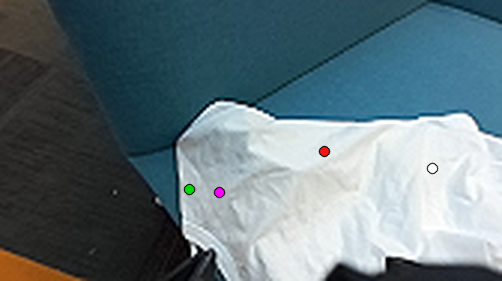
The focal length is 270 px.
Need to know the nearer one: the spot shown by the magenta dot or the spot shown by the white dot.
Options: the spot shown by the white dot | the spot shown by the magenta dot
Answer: the spot shown by the magenta dot
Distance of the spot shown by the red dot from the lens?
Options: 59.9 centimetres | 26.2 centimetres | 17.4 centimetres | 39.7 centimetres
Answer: 39.7 centimetres
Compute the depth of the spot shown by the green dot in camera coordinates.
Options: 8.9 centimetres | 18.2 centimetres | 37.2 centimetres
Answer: 37.2 centimetres
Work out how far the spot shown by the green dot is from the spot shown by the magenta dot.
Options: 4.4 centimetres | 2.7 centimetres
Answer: 4.4 centimetres
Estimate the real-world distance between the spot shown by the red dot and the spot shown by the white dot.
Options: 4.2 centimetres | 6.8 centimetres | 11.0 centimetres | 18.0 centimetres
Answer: 18.0 centimetres
